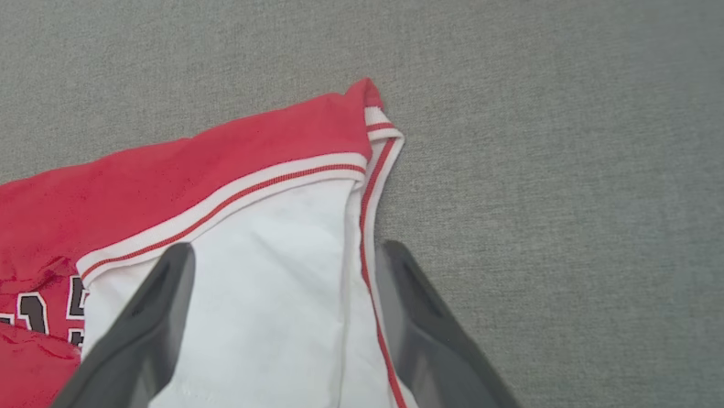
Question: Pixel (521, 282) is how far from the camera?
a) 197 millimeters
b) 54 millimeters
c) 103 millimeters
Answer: a) 197 millimeters

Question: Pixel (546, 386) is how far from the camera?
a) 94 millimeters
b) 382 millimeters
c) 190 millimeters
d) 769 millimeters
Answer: c) 190 millimeters

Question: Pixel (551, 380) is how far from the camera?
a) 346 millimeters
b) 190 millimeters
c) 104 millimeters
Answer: b) 190 millimeters

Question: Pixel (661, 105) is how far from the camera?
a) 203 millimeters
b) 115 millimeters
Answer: a) 203 millimeters

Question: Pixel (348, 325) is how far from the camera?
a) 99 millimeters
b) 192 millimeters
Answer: b) 192 millimeters

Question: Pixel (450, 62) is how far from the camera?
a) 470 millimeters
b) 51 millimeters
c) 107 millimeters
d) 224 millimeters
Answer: d) 224 millimeters

